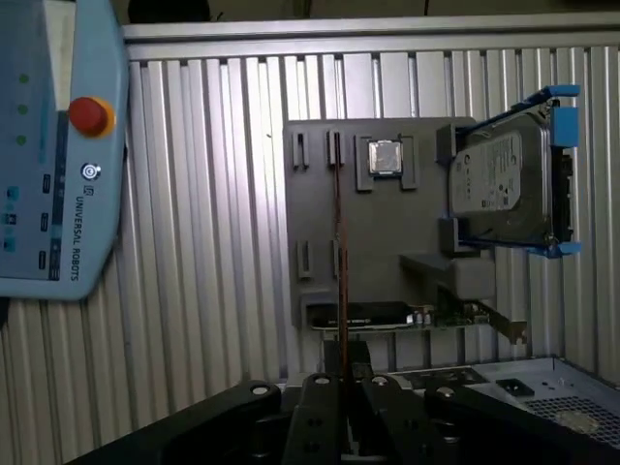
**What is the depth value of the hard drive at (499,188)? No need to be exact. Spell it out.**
Twelve inches

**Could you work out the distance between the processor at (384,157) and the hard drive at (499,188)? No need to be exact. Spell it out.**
Five inches

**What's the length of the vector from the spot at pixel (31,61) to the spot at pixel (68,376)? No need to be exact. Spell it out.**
Twelve inches

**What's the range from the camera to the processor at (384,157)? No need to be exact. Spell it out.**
Fifteen inches

